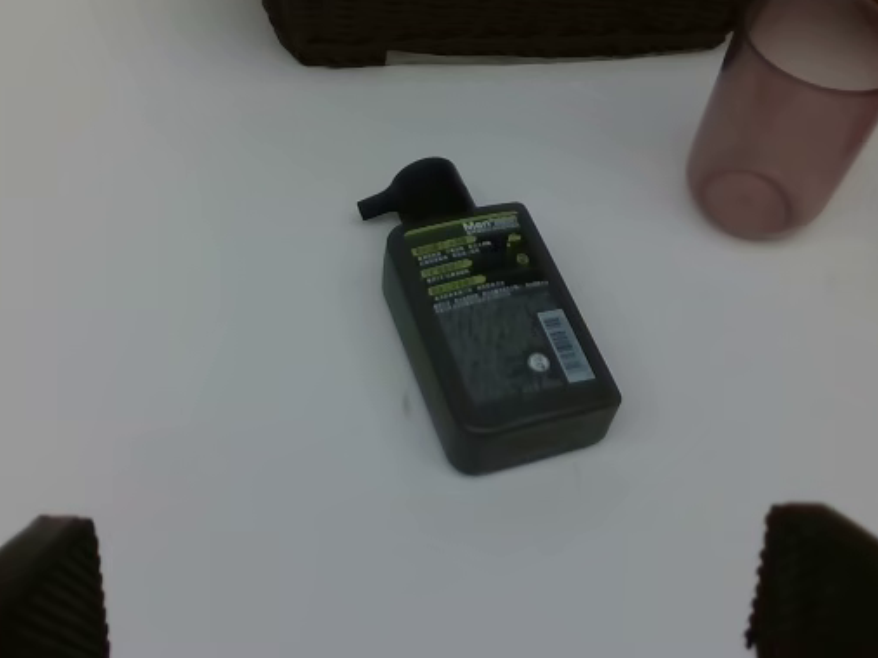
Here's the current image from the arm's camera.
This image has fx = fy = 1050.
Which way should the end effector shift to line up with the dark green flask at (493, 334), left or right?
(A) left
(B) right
(B) right

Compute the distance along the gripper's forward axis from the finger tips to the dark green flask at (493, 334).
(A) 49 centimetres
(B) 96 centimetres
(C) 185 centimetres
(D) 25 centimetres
(D) 25 centimetres

